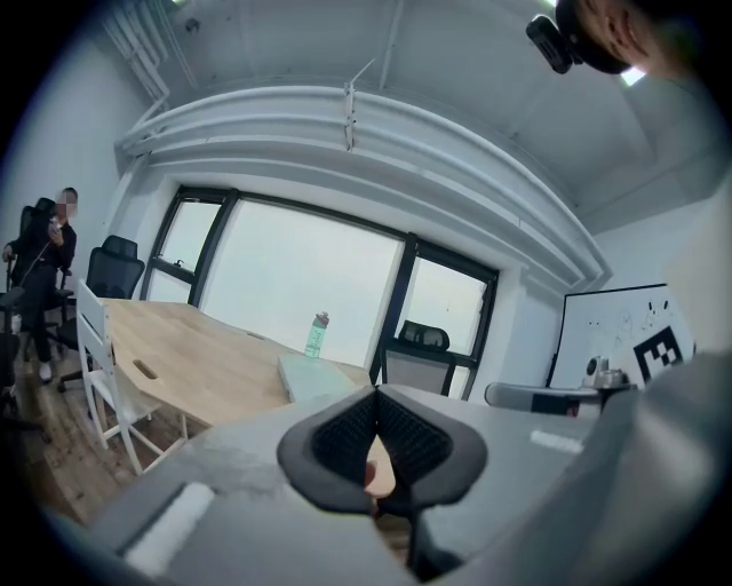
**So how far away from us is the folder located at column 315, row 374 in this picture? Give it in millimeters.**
Somewhere near 577 millimeters.

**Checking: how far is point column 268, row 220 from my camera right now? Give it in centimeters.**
Roughly 133.1 centimeters from the viewpoint.

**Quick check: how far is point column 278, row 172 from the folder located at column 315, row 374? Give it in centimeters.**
Straight line: 136.3 centimeters.

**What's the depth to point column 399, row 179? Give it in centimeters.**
About 106.8 centimeters from the camera.

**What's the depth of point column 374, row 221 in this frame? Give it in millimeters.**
I'd say 1330 millimeters.

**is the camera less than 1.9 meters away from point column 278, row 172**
yes

